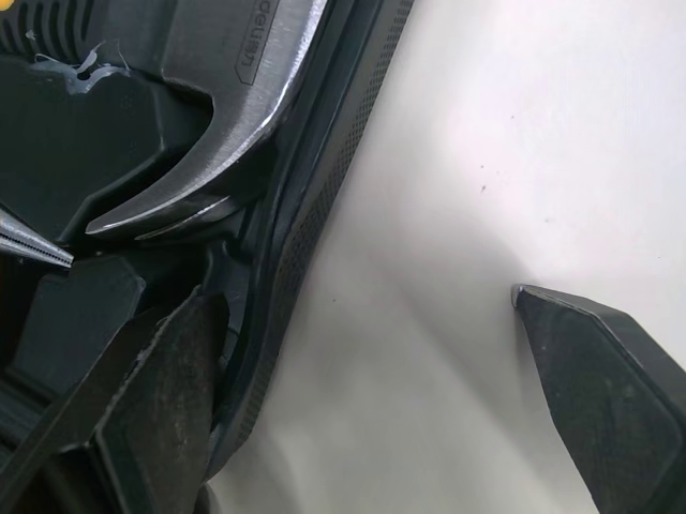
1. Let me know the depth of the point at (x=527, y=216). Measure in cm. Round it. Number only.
10
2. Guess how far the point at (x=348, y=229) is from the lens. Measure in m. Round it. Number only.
0.12
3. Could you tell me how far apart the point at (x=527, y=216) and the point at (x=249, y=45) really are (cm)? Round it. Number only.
8
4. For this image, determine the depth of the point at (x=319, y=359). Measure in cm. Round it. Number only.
12
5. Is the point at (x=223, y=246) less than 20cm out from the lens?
Yes
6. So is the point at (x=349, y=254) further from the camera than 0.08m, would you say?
Yes
